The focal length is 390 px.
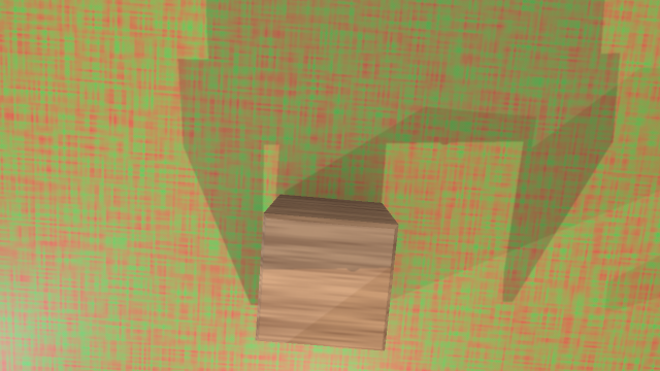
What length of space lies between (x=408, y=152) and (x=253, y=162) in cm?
6.2

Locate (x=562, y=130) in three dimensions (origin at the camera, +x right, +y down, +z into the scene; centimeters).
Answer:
(9.1, -2.2, 15.3)

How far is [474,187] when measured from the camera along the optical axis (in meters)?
0.16

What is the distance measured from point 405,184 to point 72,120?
0.13 metres

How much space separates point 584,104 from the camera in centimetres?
15.2

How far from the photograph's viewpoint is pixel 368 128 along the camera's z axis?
0.503ft

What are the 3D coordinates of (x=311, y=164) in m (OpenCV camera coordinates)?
(-0.007, -0.008, 0.155)

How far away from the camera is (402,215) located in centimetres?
15.8

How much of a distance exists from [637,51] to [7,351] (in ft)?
0.93

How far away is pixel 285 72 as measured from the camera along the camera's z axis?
0.495ft

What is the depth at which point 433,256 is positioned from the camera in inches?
6.30

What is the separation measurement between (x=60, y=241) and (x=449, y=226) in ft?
0.52

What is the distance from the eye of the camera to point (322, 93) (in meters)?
0.15

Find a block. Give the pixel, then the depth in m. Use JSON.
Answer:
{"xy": [326, 272], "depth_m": 0.118}

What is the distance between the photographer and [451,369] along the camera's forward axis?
0.17m
